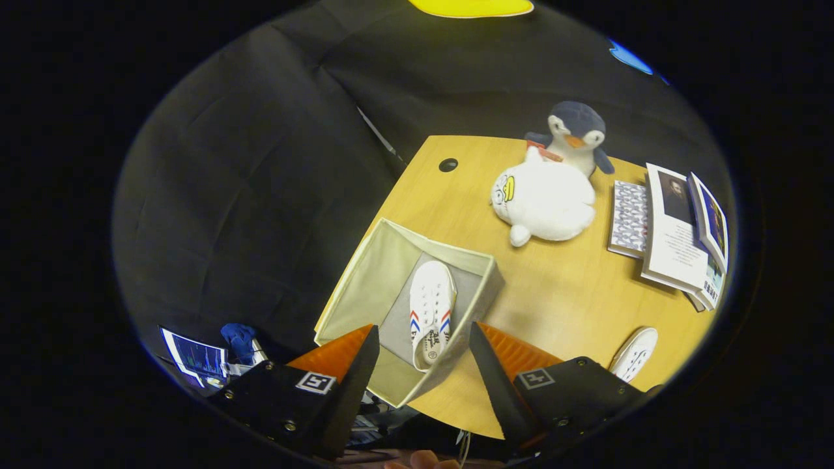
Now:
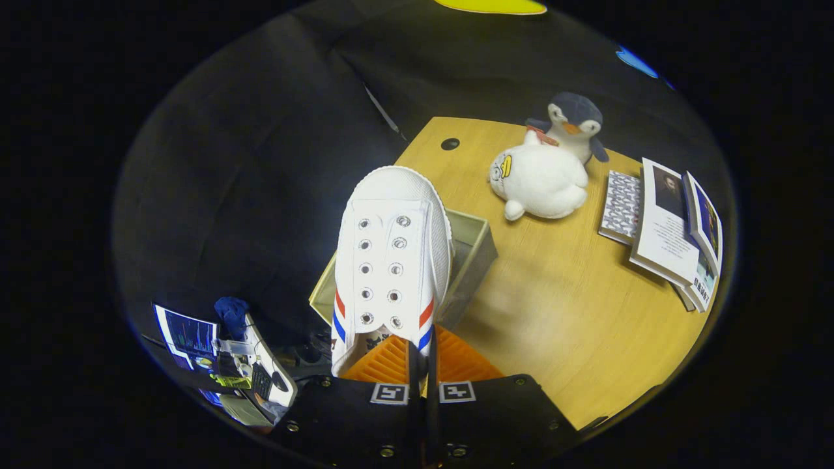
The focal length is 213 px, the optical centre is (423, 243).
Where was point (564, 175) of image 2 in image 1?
[570, 194]
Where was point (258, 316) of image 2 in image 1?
[266, 342]
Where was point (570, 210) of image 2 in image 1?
[578, 230]
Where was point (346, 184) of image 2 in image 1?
[344, 210]
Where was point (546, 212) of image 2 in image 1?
[553, 235]
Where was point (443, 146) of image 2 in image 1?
[441, 167]
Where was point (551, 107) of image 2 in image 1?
[552, 119]
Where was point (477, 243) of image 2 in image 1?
[484, 281]
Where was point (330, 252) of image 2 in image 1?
[333, 282]
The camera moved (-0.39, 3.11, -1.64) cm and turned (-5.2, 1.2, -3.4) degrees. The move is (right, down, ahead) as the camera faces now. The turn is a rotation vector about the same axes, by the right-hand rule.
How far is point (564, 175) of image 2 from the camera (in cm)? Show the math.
In image 1: (570, 194)
Lens distortion: too large to triangulate
Depth by eye ≈ 28.4 cm
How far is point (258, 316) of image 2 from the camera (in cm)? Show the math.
In image 1: (266, 342)
Lens distortion: too large to triangulate
Depth by eye ≈ 81.2 cm
